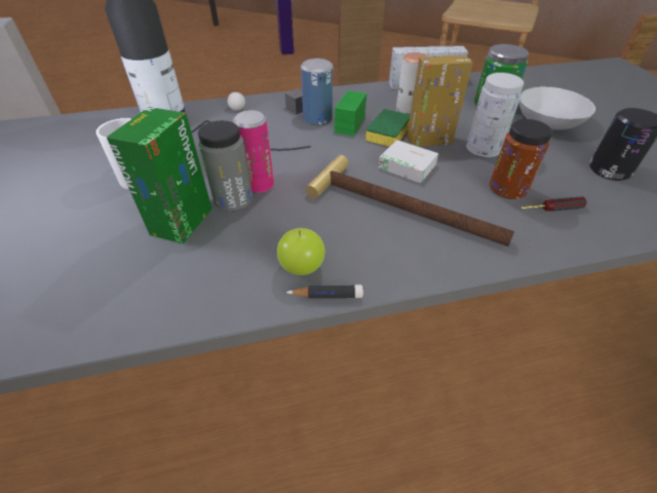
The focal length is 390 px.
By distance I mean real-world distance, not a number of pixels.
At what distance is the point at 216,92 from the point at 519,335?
2133 mm

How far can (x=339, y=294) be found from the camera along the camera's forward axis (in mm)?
531

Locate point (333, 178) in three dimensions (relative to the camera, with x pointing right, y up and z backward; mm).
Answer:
(8, 122, -704)

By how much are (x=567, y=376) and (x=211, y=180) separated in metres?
1.104

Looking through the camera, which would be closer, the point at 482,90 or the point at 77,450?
the point at 482,90

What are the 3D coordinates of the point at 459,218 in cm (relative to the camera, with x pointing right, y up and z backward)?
(20.7, 4.5, -62.3)

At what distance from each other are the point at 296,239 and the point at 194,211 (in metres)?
0.196

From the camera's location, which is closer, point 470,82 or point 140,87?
point 140,87

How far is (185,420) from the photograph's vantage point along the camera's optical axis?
1037 mm

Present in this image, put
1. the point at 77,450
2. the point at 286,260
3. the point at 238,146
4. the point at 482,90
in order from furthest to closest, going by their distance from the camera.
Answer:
the point at 77,450
the point at 482,90
the point at 238,146
the point at 286,260

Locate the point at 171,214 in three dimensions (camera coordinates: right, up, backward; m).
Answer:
(-0.227, 0.047, -0.572)

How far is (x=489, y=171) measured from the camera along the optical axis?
2.479 ft

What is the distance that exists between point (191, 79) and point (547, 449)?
2.654 meters

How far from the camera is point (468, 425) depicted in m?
1.028

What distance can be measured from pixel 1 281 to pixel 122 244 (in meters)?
0.163

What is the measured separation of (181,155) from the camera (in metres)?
0.561

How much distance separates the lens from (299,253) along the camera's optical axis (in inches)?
20.79

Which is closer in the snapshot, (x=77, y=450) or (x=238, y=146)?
(x=238, y=146)

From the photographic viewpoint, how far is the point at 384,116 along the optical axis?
84.9 centimetres

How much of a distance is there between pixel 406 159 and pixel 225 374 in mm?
790

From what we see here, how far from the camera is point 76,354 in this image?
482 mm

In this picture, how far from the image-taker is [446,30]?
6.686 ft

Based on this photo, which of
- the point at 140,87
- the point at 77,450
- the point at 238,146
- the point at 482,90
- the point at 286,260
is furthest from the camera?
the point at 77,450
